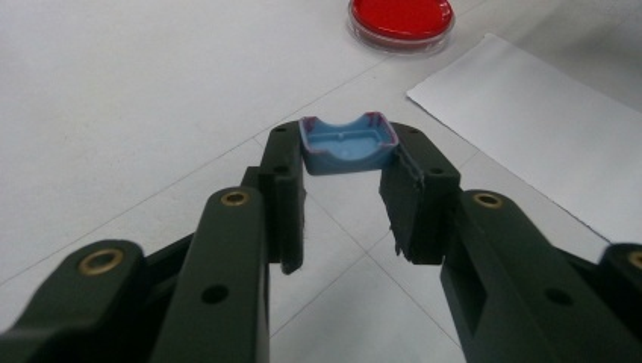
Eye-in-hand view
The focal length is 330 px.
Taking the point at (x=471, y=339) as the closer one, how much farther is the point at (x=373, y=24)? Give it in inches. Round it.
~6 inches
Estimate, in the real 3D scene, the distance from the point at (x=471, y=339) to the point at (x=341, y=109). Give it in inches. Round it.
~6 inches
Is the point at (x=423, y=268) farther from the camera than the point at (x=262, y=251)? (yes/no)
yes
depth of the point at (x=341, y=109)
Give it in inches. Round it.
~8 inches
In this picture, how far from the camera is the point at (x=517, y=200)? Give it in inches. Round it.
~7 inches
